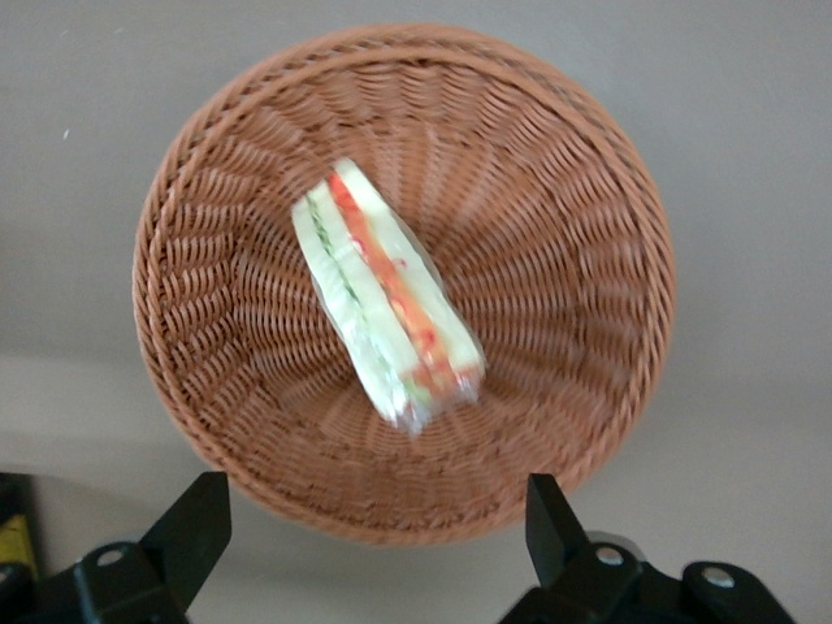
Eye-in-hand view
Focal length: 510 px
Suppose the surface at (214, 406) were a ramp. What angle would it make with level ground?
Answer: about 66 deg
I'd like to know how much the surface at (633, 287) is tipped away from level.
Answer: about 55 deg
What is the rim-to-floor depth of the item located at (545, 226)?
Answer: about 46mm
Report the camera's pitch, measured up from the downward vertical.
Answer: about 17 deg
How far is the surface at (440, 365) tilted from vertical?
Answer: about 61 deg
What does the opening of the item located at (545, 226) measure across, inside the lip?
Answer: about 272mm
